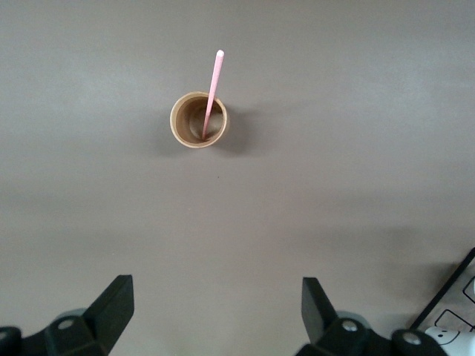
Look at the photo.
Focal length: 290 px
in-plane offset from the gripper's centerline to the tan cup - Left by 75 millimetres, up by 127 millimetres
